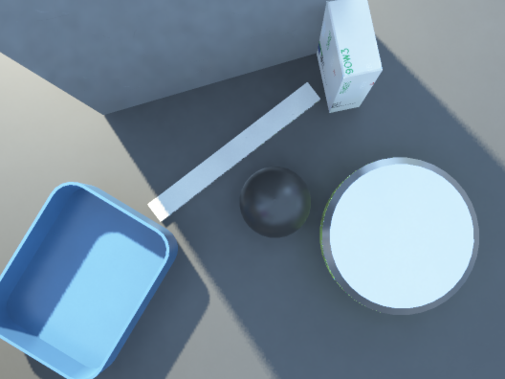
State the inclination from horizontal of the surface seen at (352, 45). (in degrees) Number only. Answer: 0
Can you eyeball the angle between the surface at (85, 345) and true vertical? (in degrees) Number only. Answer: 90
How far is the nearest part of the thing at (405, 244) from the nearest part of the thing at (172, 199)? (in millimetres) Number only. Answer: 46
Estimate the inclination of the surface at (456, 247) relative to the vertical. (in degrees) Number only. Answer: 90
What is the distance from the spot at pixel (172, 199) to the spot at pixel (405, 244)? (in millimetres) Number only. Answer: 135
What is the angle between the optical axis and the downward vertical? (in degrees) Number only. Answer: 4
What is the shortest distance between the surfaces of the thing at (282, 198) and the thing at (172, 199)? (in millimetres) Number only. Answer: 16
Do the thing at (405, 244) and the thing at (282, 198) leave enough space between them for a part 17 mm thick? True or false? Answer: False
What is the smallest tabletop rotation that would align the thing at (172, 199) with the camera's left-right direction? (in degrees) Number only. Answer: 38
